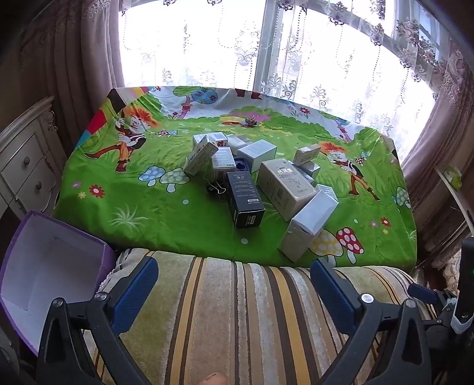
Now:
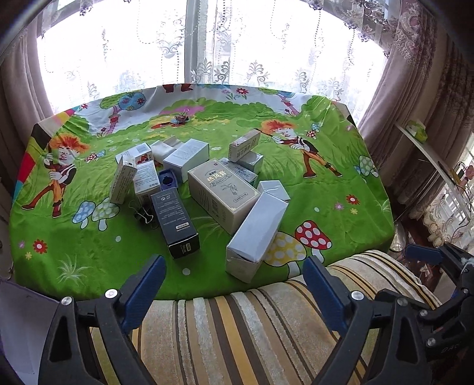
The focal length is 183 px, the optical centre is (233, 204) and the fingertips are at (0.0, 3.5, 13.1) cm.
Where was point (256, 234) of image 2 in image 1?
[315, 218]
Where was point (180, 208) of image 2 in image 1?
[252, 188]
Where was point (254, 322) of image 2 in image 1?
[302, 285]
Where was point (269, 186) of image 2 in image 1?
[324, 190]
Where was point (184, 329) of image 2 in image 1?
[242, 279]
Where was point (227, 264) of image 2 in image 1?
[285, 238]
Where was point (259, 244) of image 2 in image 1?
[314, 225]
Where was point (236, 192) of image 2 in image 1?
[300, 186]
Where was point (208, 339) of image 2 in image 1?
[263, 290]
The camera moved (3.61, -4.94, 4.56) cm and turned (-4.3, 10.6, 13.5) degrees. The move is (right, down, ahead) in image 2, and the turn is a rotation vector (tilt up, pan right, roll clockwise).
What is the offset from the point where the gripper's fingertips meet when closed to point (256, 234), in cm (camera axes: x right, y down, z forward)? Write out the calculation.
In image 1: (315, 218)
Lens distortion: small
Without the rotation = (315, 218) rotated by (4.3, -10.6, -13.5) degrees = (277, 189)
Parallax in y = 189 - 234 = -45 px
Pixels from centre = 189 - 204 = -15 px
Depth = (focal length * move down - pixels from centre * move ahead) / parallax = (183 * (-4.94) - (-15) * 4.56) / (-45) = (-904.02 - (-68.4)) / (-45) = -835.62 / (-45) = 18.6 cm
Right of the camera = (x - centre x) * depth / focal length = (256 - 233) * 18.6 / 183 = 2.3 cm
Down from the camera = (y - centre y) * depth / focal length = (234 - 204) * 18.6 / 183 = 3.0 cm
From the fingertips = (right, down, depth) - fingertips = (2.3, 3.0, 18.6) - (0.0, 3.5, 13.1) = (2.3, -0.5, 5.5) cm
Between the fingers? no
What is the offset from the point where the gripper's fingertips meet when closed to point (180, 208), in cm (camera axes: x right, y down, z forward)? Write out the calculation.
In image 1: (252, 188)
Lens distortion: small
Without the rotation = (252, 188) rotated by (4.3, -10.6, -13.5) degrees = (212, 174)
Parallax in y = 174 - 208 = -34 px
Pixels from centre = 174 - 204 = -30 px
Depth = (focal length * move down - pixels from centre * move ahead) / parallax = (183 * (-4.94) - (-30) * 4.56) / (-34) = (-904.02 - (-136.8)) / (-34) = -767.22 / (-34) = 22.6 cm
Right of the camera ≈ -6.8 cm
Down from the camera ≈ 0.5 cm
From the fingertips = (right, down, depth) - fingertips = (-6.8, 0.5, 22.6) - (0.0, 3.5, 13.1) = (-6.8, -3.0, 9.5) cm
Between the fingers? no
